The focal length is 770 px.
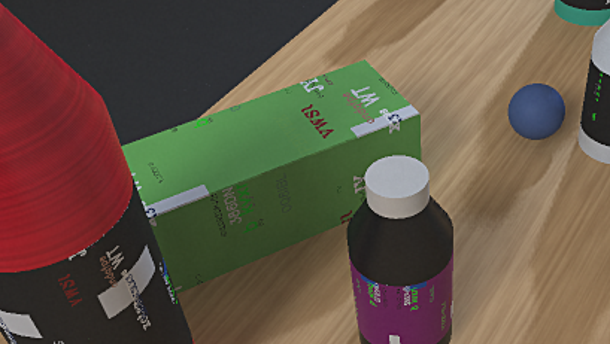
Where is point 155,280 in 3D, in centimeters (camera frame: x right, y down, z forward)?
(-6.5, 4.8, 34.5)

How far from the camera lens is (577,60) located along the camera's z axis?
2.016 feet

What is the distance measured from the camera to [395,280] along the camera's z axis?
367mm

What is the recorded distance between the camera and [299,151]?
463mm

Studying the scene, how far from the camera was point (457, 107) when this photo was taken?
0.59m

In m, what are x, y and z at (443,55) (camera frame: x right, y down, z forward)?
(0.115, -0.096, 0.641)

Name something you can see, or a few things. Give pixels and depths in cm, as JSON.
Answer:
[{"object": "ball", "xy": [536, 110], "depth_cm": 52.0}]

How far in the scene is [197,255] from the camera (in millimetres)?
466

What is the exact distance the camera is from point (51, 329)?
319 millimetres

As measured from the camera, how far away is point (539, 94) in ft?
1.71

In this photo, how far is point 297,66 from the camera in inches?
25.75
